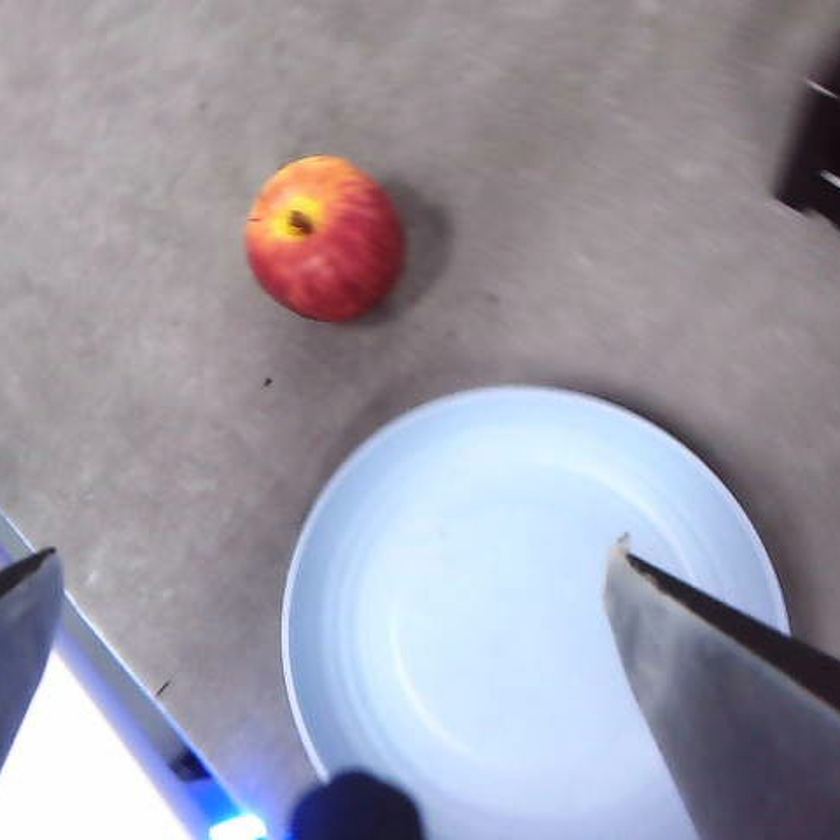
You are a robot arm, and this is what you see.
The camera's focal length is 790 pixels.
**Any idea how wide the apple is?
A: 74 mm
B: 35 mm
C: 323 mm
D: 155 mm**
A

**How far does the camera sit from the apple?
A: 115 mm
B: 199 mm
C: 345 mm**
C

